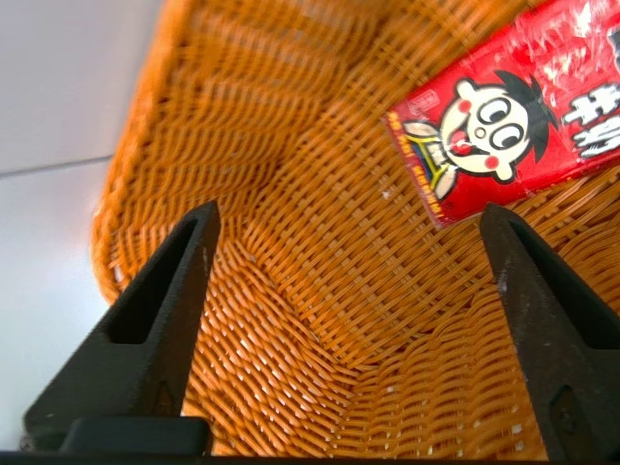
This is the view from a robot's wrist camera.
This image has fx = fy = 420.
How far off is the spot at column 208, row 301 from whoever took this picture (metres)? 0.251 m
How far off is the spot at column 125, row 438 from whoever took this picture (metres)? 0.056 m
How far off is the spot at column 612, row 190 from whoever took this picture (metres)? 0.153 m
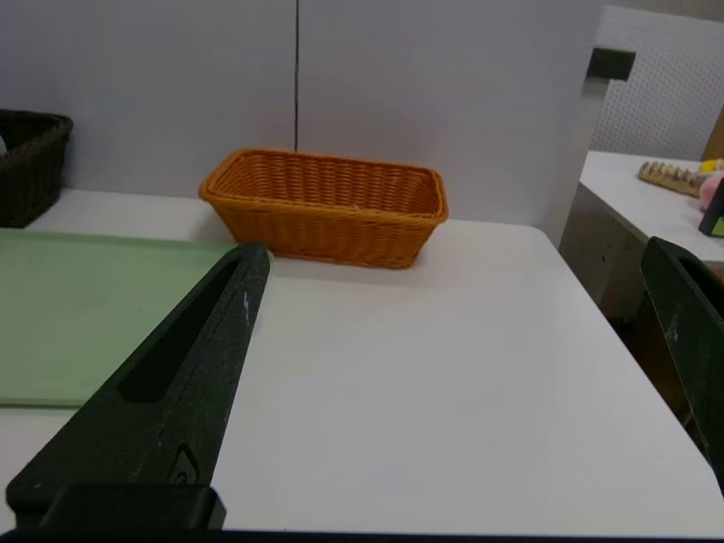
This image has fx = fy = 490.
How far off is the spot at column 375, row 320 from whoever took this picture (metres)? 0.528 m
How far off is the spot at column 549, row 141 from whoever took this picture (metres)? 0.714 m
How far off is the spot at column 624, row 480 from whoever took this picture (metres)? 0.363 m
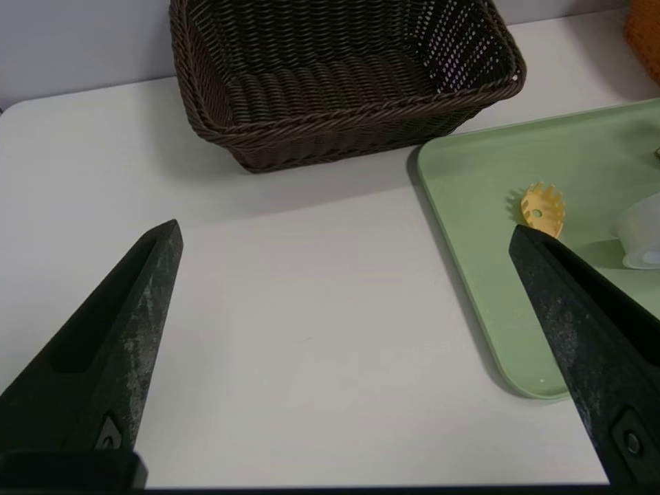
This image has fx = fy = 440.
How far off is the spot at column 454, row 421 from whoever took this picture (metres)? 0.351 m
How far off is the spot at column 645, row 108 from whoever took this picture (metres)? 0.508 m
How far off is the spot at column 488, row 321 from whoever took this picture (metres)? 0.386 m
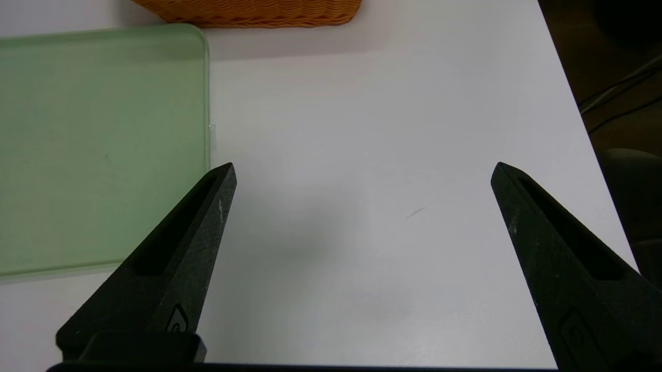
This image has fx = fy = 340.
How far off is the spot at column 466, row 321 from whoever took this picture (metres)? 0.300 m
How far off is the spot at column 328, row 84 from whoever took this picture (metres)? 0.373 m
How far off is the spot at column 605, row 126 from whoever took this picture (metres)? 1.335 m
